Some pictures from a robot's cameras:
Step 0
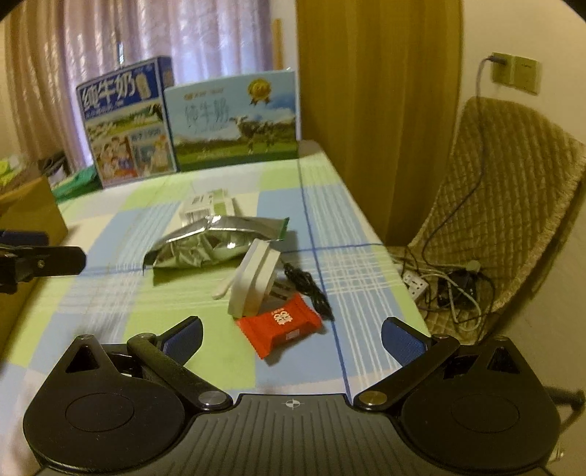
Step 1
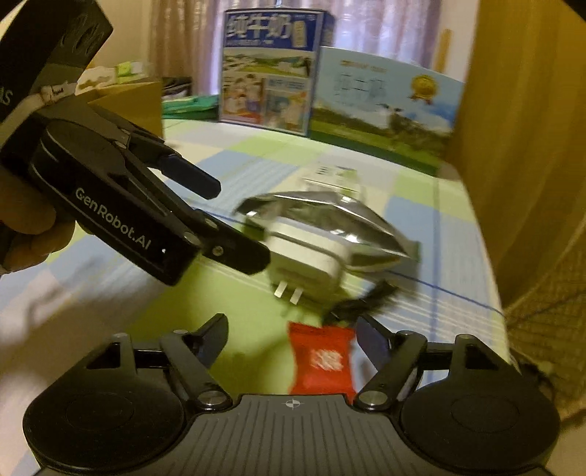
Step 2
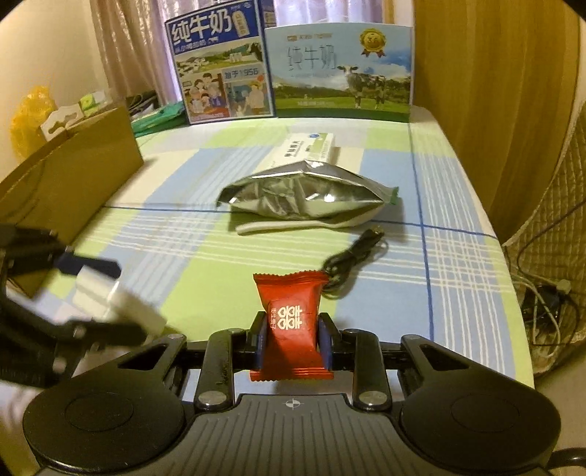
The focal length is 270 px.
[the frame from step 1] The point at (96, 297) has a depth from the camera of 19 cm.
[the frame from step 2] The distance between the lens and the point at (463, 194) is 29 cm.
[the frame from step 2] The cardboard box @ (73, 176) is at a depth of 30 cm.
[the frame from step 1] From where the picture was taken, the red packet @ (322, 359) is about 18 cm away.
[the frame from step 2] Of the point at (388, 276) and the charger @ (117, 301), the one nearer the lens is the charger @ (117, 301).
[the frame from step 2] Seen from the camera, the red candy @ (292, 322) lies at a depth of 13 cm.
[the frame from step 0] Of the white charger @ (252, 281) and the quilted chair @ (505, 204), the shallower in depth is the white charger.
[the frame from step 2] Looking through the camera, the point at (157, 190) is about 38 cm away.
